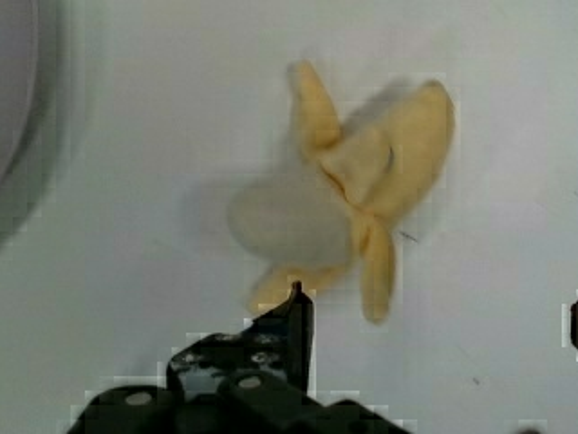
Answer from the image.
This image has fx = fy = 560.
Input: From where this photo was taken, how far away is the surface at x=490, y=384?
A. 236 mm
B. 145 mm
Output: A.
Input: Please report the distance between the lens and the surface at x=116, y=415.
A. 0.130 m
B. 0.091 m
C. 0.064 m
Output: B.
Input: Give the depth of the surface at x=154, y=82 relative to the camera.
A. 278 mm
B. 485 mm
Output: A.
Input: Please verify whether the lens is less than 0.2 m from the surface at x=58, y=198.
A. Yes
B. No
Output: B.
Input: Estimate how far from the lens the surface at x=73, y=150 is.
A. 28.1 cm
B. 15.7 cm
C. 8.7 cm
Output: A.
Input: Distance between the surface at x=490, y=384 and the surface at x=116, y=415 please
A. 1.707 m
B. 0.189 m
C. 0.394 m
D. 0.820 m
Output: B.
